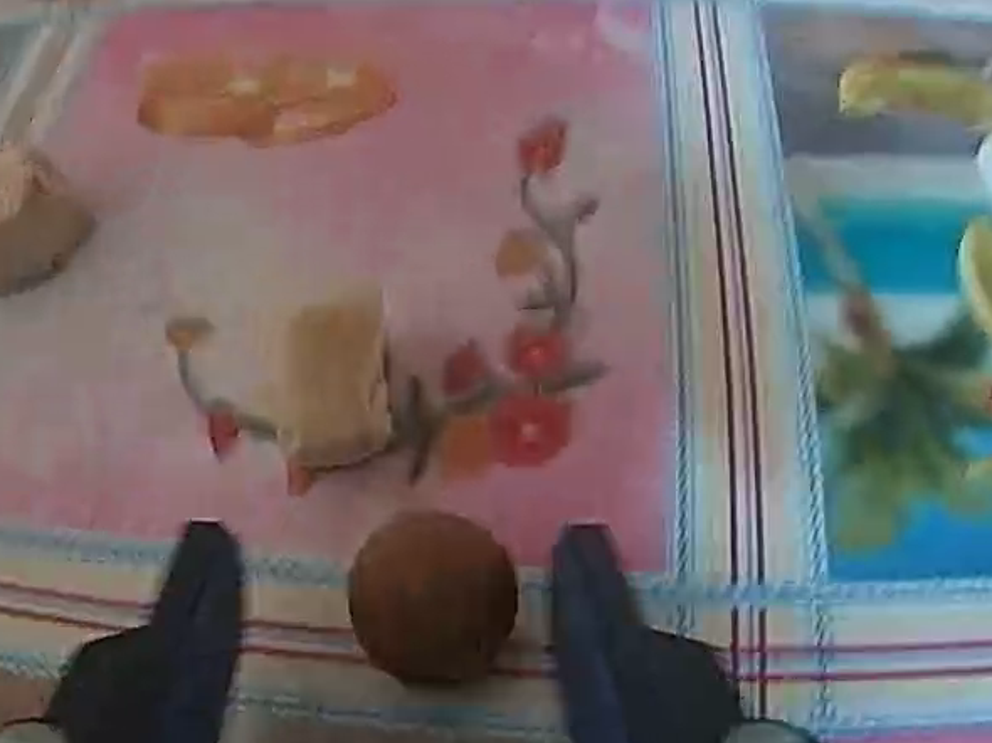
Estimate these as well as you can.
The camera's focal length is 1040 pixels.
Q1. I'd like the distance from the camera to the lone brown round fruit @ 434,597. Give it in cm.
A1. 12.0 cm

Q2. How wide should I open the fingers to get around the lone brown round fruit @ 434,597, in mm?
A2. 22 mm

